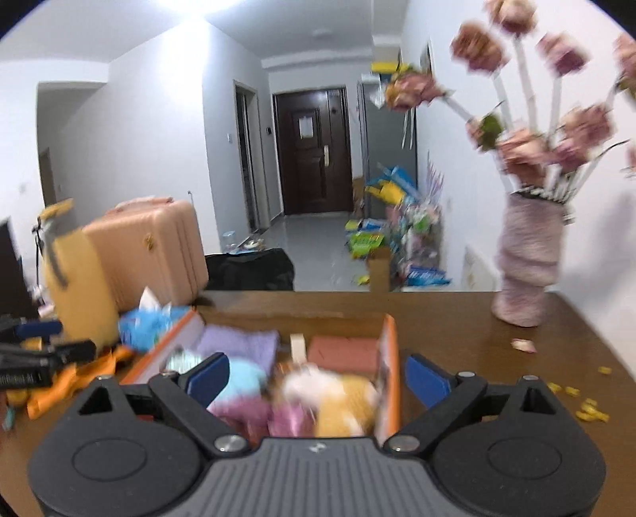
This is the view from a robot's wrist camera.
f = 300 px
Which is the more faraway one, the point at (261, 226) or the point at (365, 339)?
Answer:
That would be the point at (261, 226).
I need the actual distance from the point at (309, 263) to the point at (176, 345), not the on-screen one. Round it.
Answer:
Close to 257 cm.
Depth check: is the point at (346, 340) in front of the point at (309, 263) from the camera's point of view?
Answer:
Yes.
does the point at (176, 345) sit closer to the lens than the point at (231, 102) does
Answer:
Yes.
